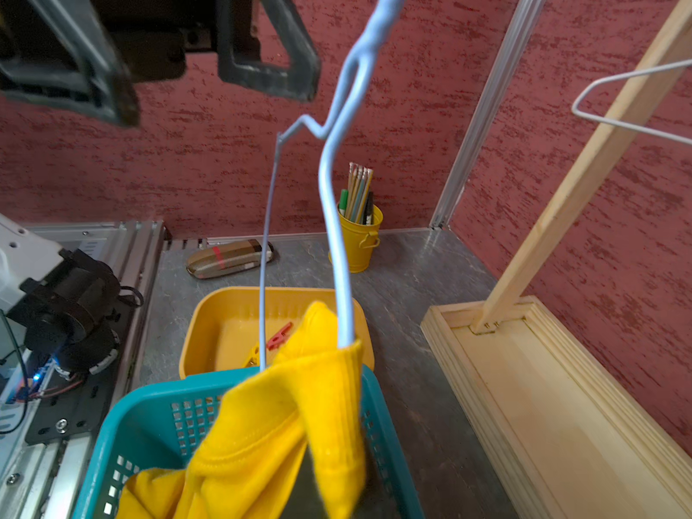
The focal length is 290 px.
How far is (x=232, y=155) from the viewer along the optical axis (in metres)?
0.582

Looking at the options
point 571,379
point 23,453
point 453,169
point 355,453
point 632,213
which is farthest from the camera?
point 453,169

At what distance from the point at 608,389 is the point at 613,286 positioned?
0.153 meters

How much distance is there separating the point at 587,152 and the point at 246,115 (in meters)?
0.531

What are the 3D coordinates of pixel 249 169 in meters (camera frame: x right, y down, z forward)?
(-0.208, -0.181, 0.611)

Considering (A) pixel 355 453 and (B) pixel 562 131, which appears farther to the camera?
(B) pixel 562 131

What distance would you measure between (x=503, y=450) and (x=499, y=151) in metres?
0.573

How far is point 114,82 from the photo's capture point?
6.6 centimetres

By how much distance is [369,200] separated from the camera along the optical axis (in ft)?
1.931

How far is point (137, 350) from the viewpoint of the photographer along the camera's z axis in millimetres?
407

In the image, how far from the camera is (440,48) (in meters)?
0.587

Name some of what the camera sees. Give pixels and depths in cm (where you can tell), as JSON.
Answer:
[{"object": "blue wire hanger", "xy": [333, 251]}, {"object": "yellow t-shirt", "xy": [282, 405]}, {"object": "yellow tray", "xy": [215, 332], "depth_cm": 44.2}]

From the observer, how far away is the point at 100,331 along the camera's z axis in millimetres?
359

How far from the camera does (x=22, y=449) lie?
11.88 inches

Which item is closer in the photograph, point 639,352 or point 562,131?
point 639,352

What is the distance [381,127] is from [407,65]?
11.9 centimetres

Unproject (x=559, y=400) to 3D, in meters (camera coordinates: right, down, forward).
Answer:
(0.333, 0.205, 0.476)

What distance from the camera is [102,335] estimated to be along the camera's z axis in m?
0.363
